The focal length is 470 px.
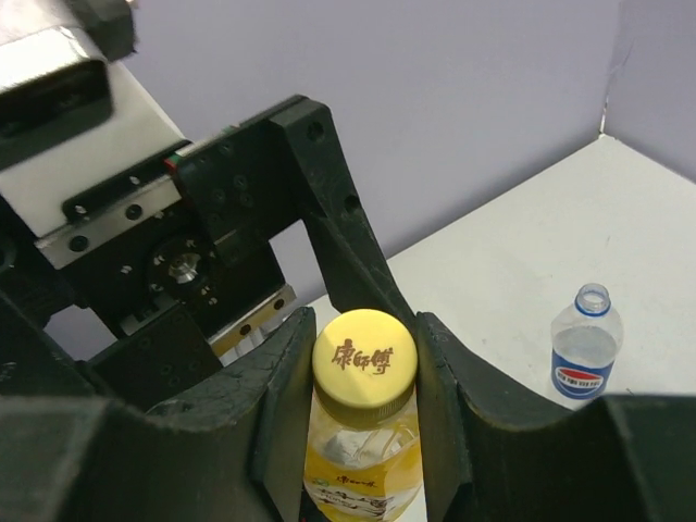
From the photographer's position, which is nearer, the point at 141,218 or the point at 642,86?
the point at 141,218

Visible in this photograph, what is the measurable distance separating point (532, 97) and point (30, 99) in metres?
0.765

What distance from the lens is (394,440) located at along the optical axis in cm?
13.3

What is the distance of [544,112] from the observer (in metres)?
0.781

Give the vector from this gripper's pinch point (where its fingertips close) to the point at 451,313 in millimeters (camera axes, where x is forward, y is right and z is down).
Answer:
(569, 155, 63)

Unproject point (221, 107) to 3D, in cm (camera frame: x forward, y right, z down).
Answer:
(54.4, -14.4, -17.5)

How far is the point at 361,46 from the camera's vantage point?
0.571 m

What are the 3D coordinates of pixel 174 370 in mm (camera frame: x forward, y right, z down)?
(191, -69, 43)

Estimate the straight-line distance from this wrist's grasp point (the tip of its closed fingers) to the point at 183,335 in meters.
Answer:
0.082

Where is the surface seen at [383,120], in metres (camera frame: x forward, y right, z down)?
(0.651, 0.049, -0.195)

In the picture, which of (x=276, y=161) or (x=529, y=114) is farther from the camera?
(x=529, y=114)

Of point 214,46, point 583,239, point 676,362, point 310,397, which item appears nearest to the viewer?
point 310,397

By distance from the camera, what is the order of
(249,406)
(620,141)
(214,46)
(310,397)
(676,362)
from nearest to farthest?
(249,406) → (310,397) → (214,46) → (676,362) → (620,141)

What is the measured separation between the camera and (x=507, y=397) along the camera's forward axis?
78 millimetres

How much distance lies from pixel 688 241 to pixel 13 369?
82.4 centimetres

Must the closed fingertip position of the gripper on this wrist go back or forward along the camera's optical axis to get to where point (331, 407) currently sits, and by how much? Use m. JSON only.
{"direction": "back", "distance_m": 0.025}

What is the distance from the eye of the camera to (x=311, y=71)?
56.3 centimetres

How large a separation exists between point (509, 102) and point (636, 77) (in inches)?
9.17

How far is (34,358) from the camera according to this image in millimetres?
142

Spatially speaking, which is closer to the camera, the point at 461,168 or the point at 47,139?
the point at 47,139

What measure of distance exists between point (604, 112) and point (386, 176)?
46.9cm

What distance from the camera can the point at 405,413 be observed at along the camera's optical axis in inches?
5.11

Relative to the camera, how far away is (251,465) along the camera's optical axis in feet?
0.228

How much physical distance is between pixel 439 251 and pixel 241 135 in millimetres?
659

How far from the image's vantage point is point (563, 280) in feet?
2.304

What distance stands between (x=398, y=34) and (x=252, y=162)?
48.0cm

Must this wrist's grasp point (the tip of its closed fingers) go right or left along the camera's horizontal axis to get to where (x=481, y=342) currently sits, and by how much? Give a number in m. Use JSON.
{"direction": "right", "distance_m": 0.188}
